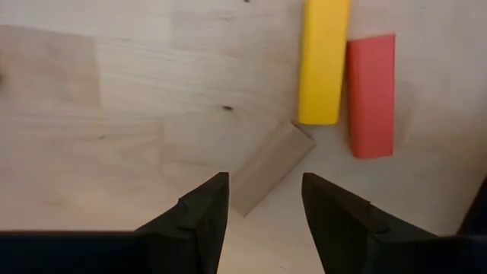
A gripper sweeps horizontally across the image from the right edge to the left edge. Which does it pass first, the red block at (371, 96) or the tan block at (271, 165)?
The red block.
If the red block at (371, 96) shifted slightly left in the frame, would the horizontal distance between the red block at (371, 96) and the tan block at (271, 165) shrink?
Yes.
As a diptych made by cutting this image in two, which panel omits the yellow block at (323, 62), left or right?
Left.
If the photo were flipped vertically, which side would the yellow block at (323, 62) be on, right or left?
Right.
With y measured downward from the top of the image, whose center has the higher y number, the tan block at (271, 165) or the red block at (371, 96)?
The tan block.
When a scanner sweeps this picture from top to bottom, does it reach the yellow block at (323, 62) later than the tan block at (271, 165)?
No.
